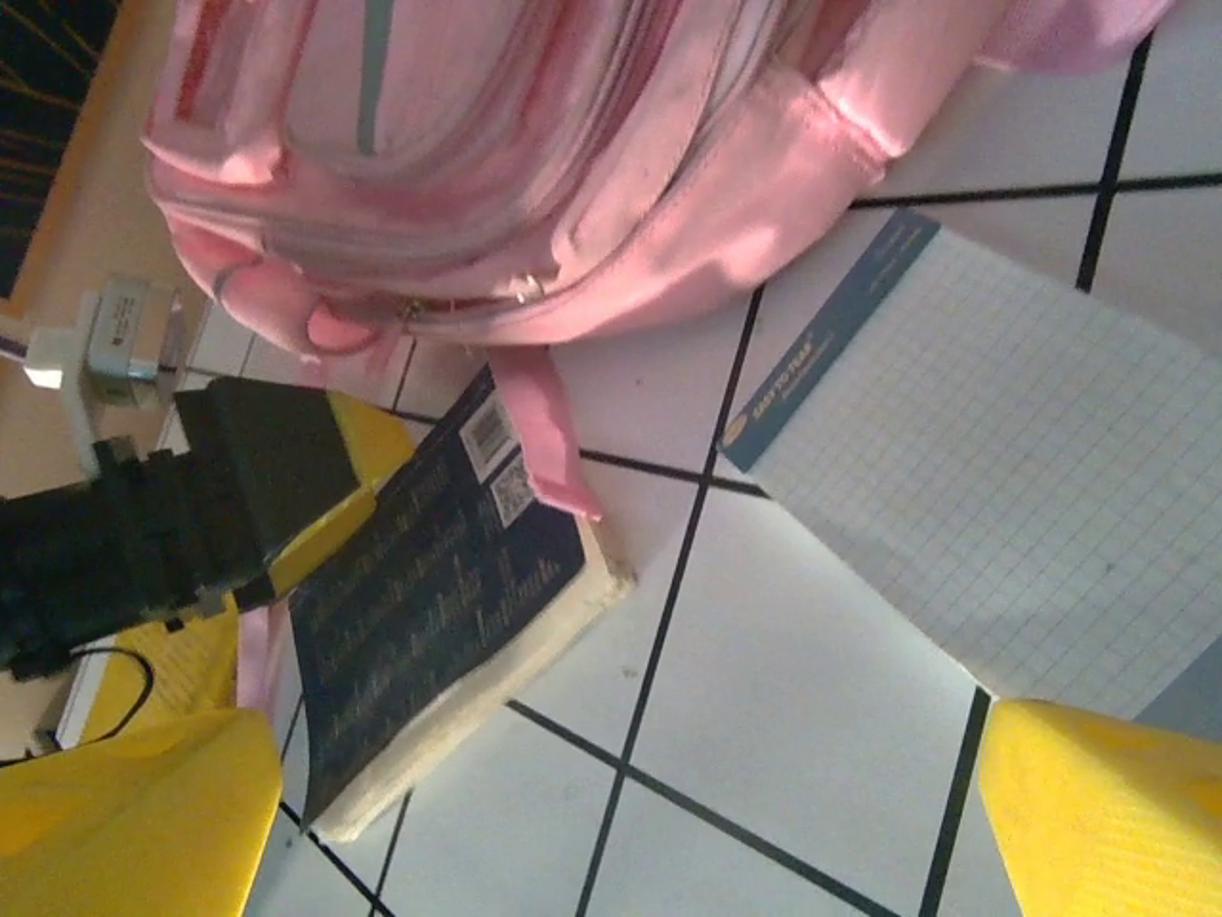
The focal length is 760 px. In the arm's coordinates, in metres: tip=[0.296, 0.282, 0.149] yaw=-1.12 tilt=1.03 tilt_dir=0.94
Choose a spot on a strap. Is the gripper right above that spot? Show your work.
Strap: at (545, 440)
Where the gripper would land: (955, 757)
Offset right in the image ~ -0.120 m
Offset up in the image ~ 0.115 m
Image right, in the arm's axes = (cos(yaw), sin(yaw)) = (cos(-1.12), sin(-1.12)) = (0.436, -0.900)
Image up, in the arm's axes = (-sin(yaw), cos(yaw)) = (0.900, 0.436)
Move = offset right * image right + offset up * image up = -0.120 * (0.436, -0.900) + 0.115 * (0.900, 0.436) = (0.051, 0.158) m
New position = tip + move = (0.296, 0.282) + (0.051, 0.158) = (0.347, 0.440) m
Distance to move = sqrt(0.051**2 + 0.158**2) = 0.166 m
Lined up (within 0.02 m)? 0.166 >= 0.02, so no
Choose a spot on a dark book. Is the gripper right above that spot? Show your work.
Dark book: at (430, 612)
Where the gripper would land: (955, 757)
Offset right in the image ~ -0.191 m
Offset up in the image ~ 0.061 m
Image right, in the arm's axes = (cos(yaw), sin(yaw)) = (cos(-1.12), sin(-1.12)) = (0.436, -0.900)
Image up, in the arm's axes = (-sin(yaw), cos(yaw)) = (0.900, 0.436)
Move = offset right * image right + offset up * image up = -0.191 * (0.436, -0.900) + 0.061 * (0.900, 0.436) = (-0.028, 0.198) m
New position = tip + move = (0.296, 0.282) + (-0.028, 0.198) = (0.268, 0.480) m
Distance to move = sqrt((-0.028)**2 + 0.198**2) = 0.200 m
Lined up (within 0.02 m)? 0.200 >= 0.02, so no
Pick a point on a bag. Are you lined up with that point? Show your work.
Bag: at (554, 132)
Where the gripper would land: (955, 757)
Offset right in the image ~ -0.055 m
Offset up in the image ~ 0.172 m
Image right, in the arm's axes = (cos(yaw), sin(yaw)) = (cos(-1.12), sin(-1.12)) = (0.436, -0.900)
Image up, in the arm's axes = (-sin(yaw), cos(yaw)) = (0.900, 0.436)
Move = offset right * image right + offset up * image up = -0.055 * (0.436, -0.900) + 0.172 * (0.900, 0.436) = (0.131, 0.124) m
New position = tip + move = (0.296, 0.282) + (0.131, 0.124) = (0.427, 0.406) m
Distance to move = sqrt(0.131**2 + 0.124**2) = 0.180 m
Lined up (within 0.02 m)? 0.180 >= 0.02, so no
